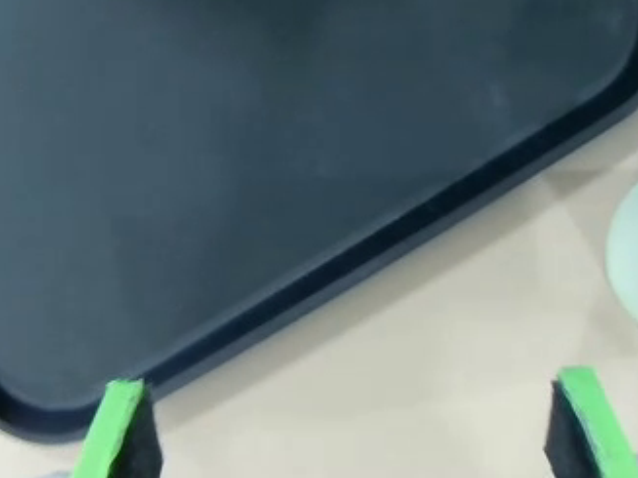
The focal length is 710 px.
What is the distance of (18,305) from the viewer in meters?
0.28

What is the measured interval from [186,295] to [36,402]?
3.29 inches

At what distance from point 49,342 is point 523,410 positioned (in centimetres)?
19.1

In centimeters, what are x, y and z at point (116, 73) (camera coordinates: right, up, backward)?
(-8.6, 6.9, -28.4)

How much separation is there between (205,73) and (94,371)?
129 millimetres

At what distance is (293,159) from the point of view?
0.27 m

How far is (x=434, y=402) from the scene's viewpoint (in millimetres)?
257

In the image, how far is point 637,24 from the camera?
9.86 inches

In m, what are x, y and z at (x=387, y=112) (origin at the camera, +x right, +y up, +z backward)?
(0.026, 0.048, -0.265)

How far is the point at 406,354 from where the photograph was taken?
0.852 ft

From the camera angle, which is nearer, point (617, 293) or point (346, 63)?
point (617, 293)

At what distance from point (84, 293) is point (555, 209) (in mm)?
188

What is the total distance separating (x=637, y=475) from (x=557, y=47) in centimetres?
19.6

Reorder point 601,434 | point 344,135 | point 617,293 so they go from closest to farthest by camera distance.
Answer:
point 601,434 → point 617,293 → point 344,135

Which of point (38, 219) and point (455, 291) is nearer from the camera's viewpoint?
point (455, 291)

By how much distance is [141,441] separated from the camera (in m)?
0.13

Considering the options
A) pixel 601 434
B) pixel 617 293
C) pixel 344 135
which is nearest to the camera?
pixel 601 434

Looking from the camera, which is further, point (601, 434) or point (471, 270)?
point (471, 270)

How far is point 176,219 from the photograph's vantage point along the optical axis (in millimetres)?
275

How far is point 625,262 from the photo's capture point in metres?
0.23

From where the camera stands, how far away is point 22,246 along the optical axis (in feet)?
0.94

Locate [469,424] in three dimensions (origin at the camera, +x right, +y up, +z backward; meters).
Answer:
(0.055, -0.070, -0.254)

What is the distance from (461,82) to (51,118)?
172mm
